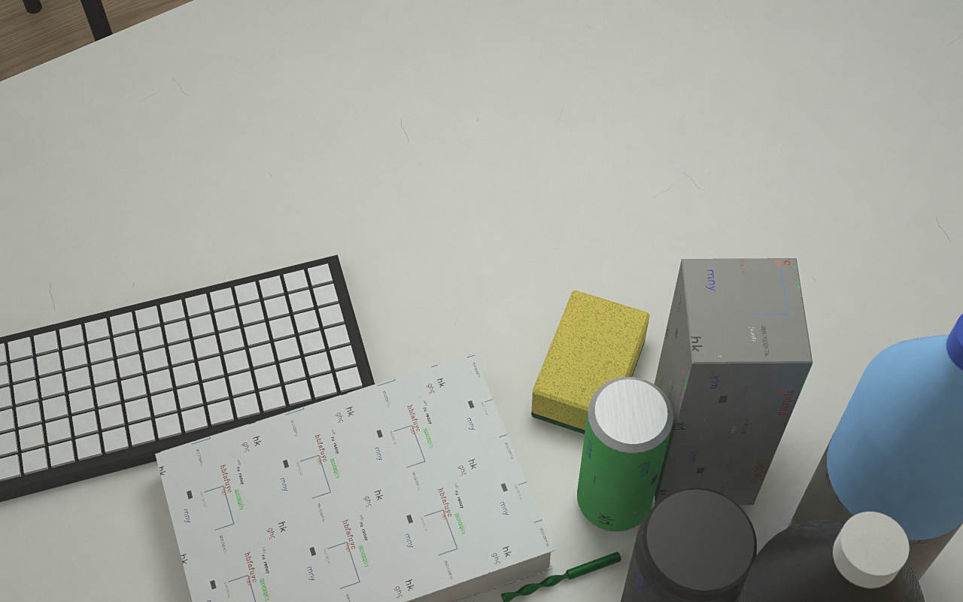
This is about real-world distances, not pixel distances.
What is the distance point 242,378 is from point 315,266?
108 mm

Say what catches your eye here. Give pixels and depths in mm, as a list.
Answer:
- sponge (587, 357): 952 mm
- jar (691, 550): 760 mm

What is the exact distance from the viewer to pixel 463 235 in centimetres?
105.8

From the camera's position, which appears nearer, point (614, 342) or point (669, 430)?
point (669, 430)

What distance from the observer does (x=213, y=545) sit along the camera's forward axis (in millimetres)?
883

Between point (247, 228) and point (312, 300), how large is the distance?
9.8 cm

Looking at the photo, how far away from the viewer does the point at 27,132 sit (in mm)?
1116

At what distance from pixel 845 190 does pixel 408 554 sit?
475mm

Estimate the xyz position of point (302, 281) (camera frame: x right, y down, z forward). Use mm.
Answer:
(-137, -15, 1015)

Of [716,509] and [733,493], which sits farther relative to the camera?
[733,493]

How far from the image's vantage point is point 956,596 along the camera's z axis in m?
0.90

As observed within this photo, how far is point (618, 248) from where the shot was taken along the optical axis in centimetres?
105.0

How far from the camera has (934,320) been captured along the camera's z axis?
39.89 inches

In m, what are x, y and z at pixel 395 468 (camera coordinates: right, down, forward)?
(-0.059, 0.115, 0.912)

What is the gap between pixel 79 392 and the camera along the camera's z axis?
0.96 m

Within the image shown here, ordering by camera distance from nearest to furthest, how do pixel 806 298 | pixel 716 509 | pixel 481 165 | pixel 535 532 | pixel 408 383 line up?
pixel 716 509, pixel 535 532, pixel 408 383, pixel 806 298, pixel 481 165

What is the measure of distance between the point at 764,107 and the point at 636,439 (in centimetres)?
42.5

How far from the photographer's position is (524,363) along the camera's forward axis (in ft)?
3.27
